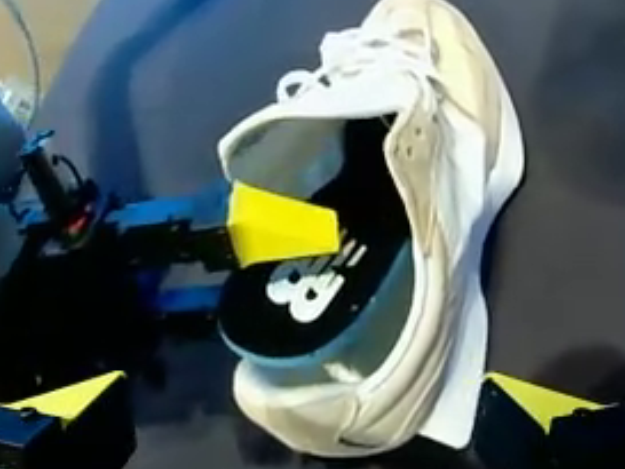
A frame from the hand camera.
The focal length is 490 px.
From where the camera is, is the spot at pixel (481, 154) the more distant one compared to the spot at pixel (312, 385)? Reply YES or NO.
YES.
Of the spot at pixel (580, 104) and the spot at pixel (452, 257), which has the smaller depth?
spot at pixel (452, 257)
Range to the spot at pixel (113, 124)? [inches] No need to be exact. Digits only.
24
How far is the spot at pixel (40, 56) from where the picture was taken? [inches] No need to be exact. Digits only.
71
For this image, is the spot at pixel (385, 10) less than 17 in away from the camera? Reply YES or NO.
YES.
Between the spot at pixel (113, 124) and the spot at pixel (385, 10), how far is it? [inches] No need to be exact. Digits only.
18
